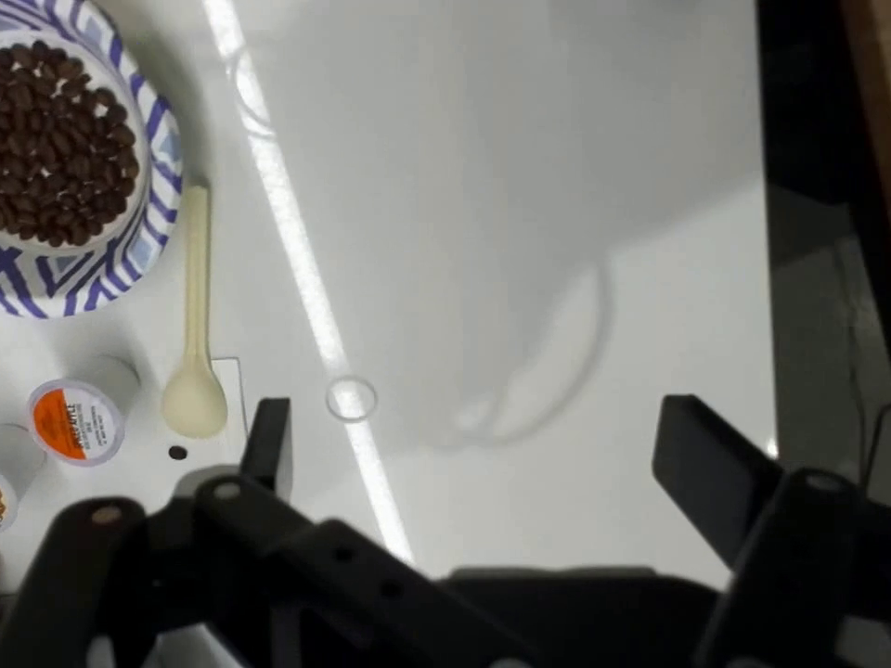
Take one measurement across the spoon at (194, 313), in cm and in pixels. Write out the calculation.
Real span ≈ 14.0 cm
Endpoints: (194, 186), (194, 438)
Apparent span = 438 − 186 = 252 px
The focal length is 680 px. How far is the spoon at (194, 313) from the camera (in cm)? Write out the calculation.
Depth = focal length × real span ÷ apparent span = 680 × 14.0 ÷ 252 = 37.8 cm
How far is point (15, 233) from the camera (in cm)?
34.3
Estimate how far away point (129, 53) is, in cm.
28.4
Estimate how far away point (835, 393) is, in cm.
111.8
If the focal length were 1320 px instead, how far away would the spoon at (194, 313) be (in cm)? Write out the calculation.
Depth = focal length × real span ÷ apparent span = 1320 × 14.0 ÷ 252 = 73.3 cm
